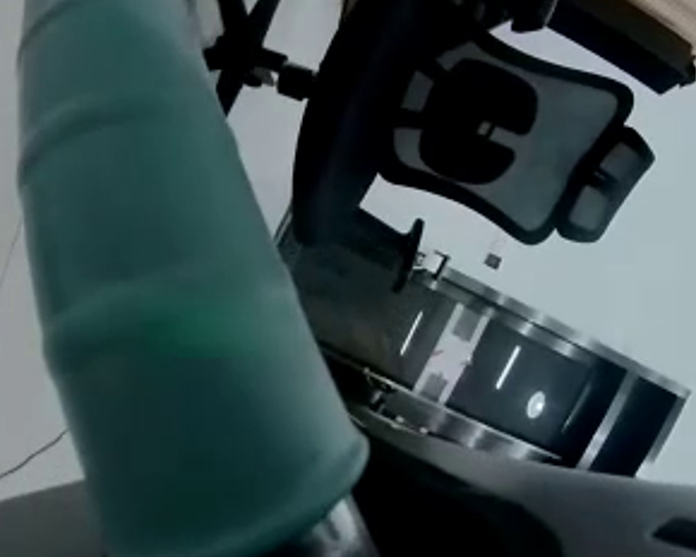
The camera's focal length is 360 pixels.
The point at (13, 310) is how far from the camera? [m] 0.592
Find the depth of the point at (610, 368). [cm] 236.6
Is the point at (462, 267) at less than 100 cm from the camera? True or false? false
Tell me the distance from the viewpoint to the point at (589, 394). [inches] 95.8
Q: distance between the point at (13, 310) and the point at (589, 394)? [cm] 321.6
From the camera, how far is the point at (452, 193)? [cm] 98.2
